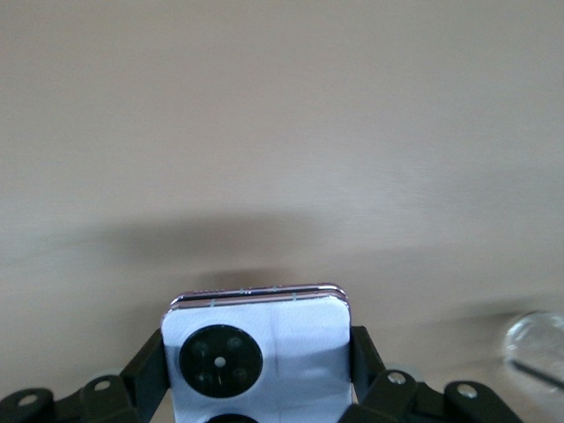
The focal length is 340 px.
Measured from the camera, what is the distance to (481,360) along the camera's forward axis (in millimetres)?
240

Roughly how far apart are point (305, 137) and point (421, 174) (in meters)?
0.087

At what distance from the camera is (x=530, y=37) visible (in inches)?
9.67

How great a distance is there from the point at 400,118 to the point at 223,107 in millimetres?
127

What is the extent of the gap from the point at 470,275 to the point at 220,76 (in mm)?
228

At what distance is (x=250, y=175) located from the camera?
0.792 feet

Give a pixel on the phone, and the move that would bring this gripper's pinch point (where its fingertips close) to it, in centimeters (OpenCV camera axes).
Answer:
(282, 338), offset (1.0, -1.1, -3.2)

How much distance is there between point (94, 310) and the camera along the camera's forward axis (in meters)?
0.238

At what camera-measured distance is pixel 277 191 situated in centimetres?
24.1

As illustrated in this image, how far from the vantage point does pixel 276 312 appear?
13.1cm

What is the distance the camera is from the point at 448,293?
9.47 inches

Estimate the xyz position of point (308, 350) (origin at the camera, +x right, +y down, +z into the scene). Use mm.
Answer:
(10, 54, 134)

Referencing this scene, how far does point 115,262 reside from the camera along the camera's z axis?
0.239 m

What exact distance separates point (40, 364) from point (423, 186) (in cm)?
29.7

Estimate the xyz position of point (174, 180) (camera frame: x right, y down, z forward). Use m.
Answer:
(-0.077, -0.023, 0.241)
